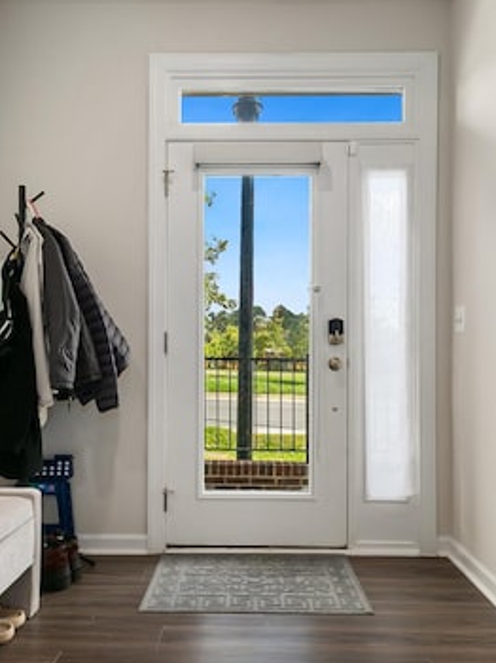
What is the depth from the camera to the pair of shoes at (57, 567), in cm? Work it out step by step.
Edges: (56, 534), (56, 592)
Actual span across the view ≈ 24.6 cm
Span in pixels = 592 - 534 = 58 px
Focal length ≈ 690 px
Distance = focal length · actual span / span in pixels = 690 · 24.6 / 58 = 292.7 cm
